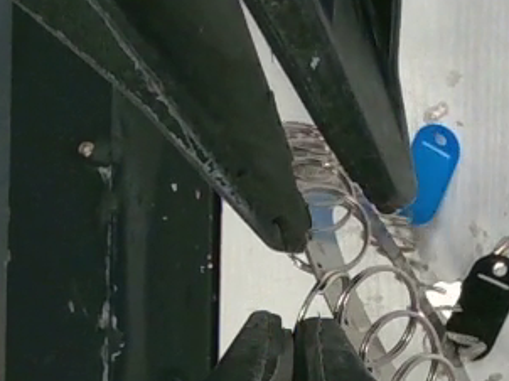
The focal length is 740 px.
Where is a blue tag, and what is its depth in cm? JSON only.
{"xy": [433, 144], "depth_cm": 32.4}
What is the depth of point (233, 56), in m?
0.14
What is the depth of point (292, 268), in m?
0.35
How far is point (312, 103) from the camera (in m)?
0.12
